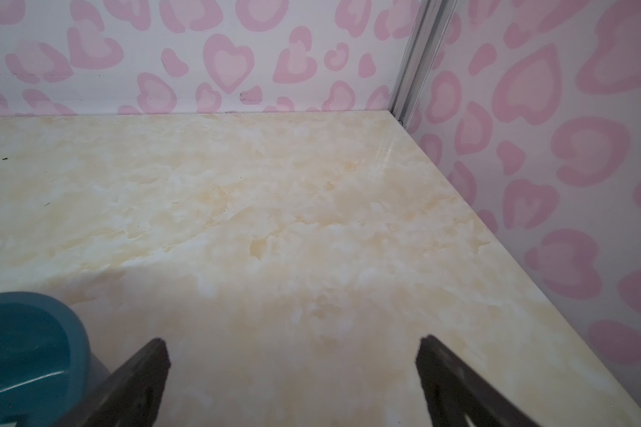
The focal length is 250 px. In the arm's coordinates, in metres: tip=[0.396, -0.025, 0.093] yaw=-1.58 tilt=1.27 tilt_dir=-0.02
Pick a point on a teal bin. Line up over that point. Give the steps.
Teal bin: at (15, 368)
Spot straight below the gripper: (283, 401)
Error right in the picture ~ -0.155 m
Error up in the picture ~ 0.014 m
Picture right, in the arm's axes = (cos(yaw), sin(yaw)) = (cos(-1.58), sin(-1.58)) = (-0.009, -1.000)
Picture up, in the arm's axes = (-sin(yaw), cos(yaw)) = (1.000, -0.009)
Move = error right * picture right + error up * picture up = -0.155 * (-0.009, -1.000) + 0.014 * (1.000, -0.009) = (0.015, 0.155) m
Goal = tip + move = (0.396, -0.025) + (0.015, 0.155) = (0.411, 0.130) m
Length of the move = sqrt(0.015**2 + 0.155**2) = 0.156 m
Lined up before moving (within 0.02 m)? 0.156 >= 0.02, so no
